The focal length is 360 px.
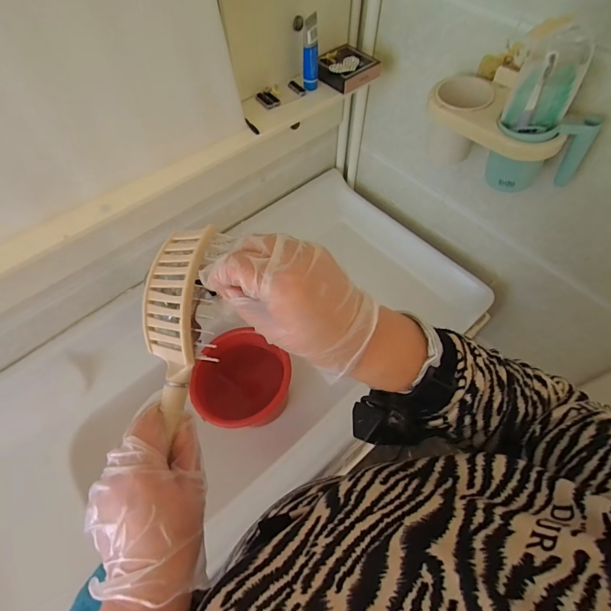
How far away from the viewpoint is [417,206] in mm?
795

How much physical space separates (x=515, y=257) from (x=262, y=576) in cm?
66.8

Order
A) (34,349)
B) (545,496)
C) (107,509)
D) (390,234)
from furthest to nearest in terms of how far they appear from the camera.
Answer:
(390,234) > (34,349) > (107,509) > (545,496)

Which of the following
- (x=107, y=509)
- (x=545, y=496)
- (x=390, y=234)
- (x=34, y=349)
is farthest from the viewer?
(x=390, y=234)

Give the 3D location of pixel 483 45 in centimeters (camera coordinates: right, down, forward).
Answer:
(25.6, -37.4, 51.8)

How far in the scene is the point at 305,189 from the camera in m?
0.90

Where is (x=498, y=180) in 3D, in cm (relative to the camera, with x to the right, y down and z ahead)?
(28.2, -18.3, 52.6)

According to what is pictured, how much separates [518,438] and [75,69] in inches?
22.14

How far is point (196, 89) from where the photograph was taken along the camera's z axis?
0.46 meters

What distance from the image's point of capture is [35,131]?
387 mm

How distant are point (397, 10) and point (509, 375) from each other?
592mm

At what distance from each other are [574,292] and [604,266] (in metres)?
0.07

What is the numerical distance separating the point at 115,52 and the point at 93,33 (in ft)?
0.08

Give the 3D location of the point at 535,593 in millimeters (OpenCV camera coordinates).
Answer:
(115, 144, 180)

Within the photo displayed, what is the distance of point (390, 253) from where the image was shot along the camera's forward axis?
81.4cm

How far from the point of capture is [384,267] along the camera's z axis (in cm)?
82.8

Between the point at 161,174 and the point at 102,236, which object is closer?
the point at 161,174

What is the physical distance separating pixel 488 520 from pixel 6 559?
704 mm

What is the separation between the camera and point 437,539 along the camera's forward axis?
0.22 meters

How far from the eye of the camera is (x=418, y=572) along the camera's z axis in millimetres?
211

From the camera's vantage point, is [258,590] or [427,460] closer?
[258,590]

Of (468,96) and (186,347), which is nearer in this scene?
(186,347)

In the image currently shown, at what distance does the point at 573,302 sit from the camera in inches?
25.56
